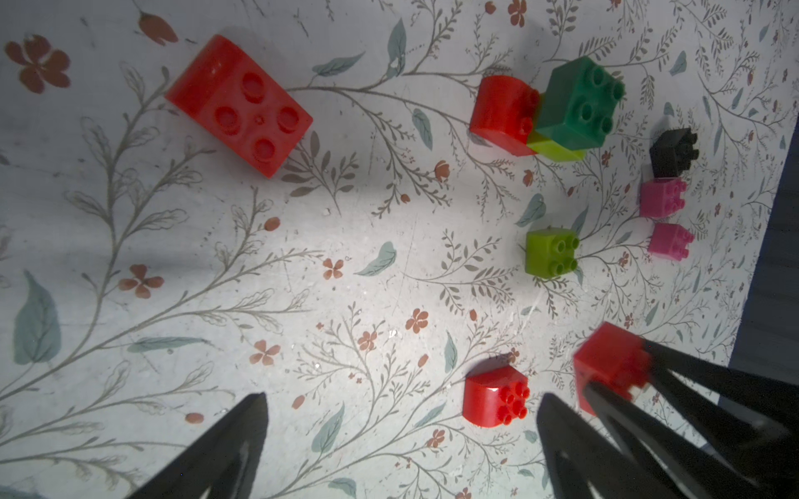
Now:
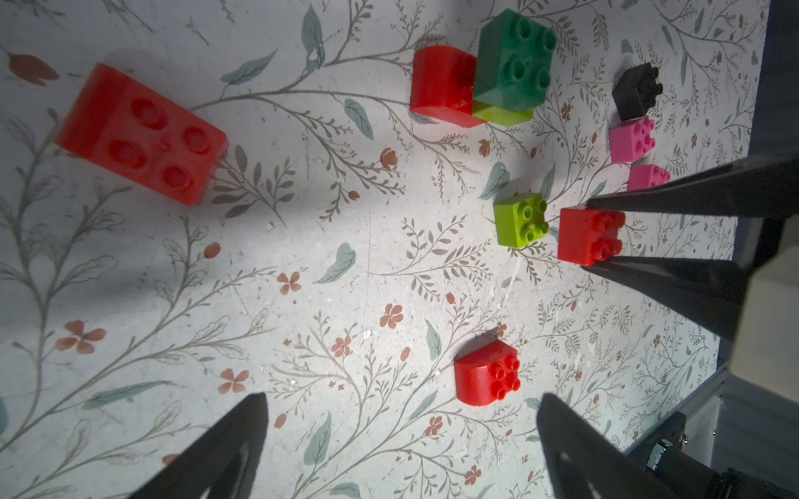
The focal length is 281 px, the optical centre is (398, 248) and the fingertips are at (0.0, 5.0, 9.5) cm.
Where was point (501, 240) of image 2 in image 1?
[528, 268]
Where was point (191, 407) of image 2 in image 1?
[222, 370]
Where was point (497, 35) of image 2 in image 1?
[569, 77]
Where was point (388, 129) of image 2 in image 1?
[447, 144]
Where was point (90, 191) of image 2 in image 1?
[180, 148]
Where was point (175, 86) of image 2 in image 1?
[272, 67]
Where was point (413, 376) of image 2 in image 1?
[426, 384]
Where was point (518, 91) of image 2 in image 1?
[580, 131]
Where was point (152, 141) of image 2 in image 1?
[250, 113]
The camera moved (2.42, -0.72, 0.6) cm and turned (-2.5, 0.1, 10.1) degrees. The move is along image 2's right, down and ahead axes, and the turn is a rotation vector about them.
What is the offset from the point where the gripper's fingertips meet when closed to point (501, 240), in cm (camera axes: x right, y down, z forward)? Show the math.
Match in image 1: (528, 268)
Lens distortion: small
Corrected for the turn = (528, 268) rotated by (2.5, -0.1, -10.1) degrees = (528, 233)
Parallax in x = 528 − 501 = 27 px
Pixels from centre = 528 − 398 = 130 px
Depth = (focal length × move right − pixels from centre × move ahead) ÷ parallax = (281 × 2.42 − 130 × 0.6) ÷ 27 = (680.02 − 78) ÷ 27 = 602.02 ÷ 27 = 22.3 cm
Right of the camera = (x − centre x) × depth ÷ focal length = (501 − 398) × 22.3 ÷ 281 = 8.2 cm
Down from the camera = (y − centre y) × depth ÷ focal length = (240 − 248) × 22.3 ÷ 281 = -0.6 cm
Offset = (right, down, depth) − fingertips = (8.2, -0.6, 22.3) − (0.0, 5.0, 9.5) = (8.2, -5.6, 12.8) cm
Would closing now pinch that exact spot? no
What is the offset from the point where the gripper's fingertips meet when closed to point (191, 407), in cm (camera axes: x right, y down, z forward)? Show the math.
Match in image 1: (222, 370)
Lens distortion: small
Corrected for the turn = (222, 370) rotated by (2.5, -0.1, -10.1) degrees = (247, 384)
Parallax in x = 247 − 191 = 56 px
Pixels from centre = 247 − 398 = -151 px
Depth = (focal length × move right − pixels from centre × move ahead) ÷ parallax = (281 × 2.42 − (-151) × 0.6) ÷ 56 = (680.02 − (-90.6)) ÷ 56 = 770.62 ÷ 56 = 13.8 cm
Right of the camera ≈ -10.2 cm
Down from the camera ≈ 7.4 cm
Offset = (right, down, depth) − fingertips = (-10.2, 7.4, 13.8) − (0.0, 5.0, 9.5) = (-10.2, 2.4, 4.3) cm
Would closing now pinch that exact spot? no
